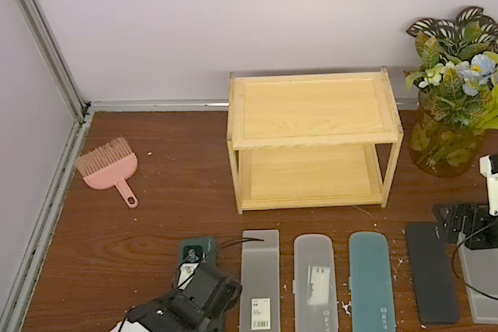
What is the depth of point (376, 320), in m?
0.877
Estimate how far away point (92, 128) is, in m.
1.209
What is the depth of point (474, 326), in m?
0.884
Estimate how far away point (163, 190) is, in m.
1.083
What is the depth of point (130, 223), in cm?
103.3
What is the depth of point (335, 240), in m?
0.985
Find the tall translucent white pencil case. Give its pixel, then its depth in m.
(486, 276), 0.925 m
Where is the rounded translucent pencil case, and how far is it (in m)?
(315, 290), 0.908 m
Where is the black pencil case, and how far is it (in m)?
(433, 287), 0.924 m
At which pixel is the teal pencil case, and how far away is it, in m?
(369, 252), 0.974 m
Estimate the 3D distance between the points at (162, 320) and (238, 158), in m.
0.520
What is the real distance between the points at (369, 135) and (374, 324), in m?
0.329
